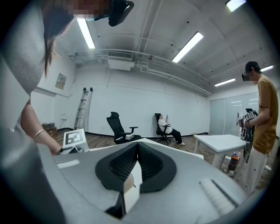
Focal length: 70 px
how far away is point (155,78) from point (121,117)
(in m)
About 2.239 m, straight-line.

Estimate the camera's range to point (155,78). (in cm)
I'd say 279.7 cm.

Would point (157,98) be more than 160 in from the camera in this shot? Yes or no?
No.

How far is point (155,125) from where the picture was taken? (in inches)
Around 102.7 in.

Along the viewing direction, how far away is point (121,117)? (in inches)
That's 95.0 in.

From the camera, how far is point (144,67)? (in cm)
It's about 236.4 cm away.

